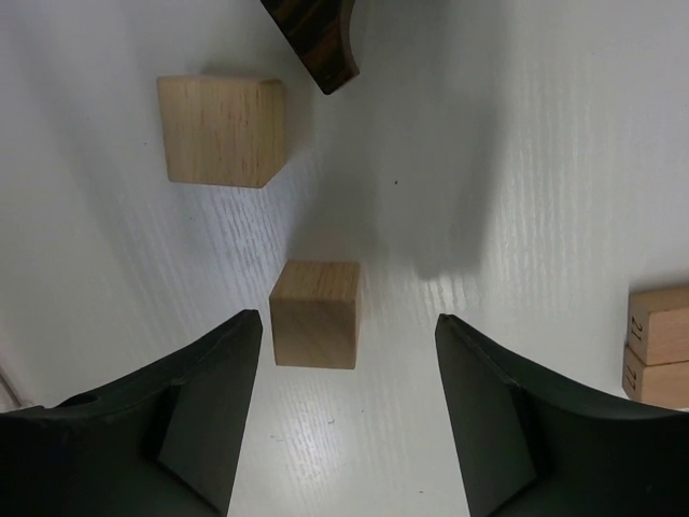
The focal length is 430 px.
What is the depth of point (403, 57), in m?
0.133
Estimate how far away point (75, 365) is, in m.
0.197
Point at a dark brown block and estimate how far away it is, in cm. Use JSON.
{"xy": [312, 37], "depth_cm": 10.8}
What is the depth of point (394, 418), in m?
0.198
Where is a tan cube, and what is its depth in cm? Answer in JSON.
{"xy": [314, 315], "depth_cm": 14.4}
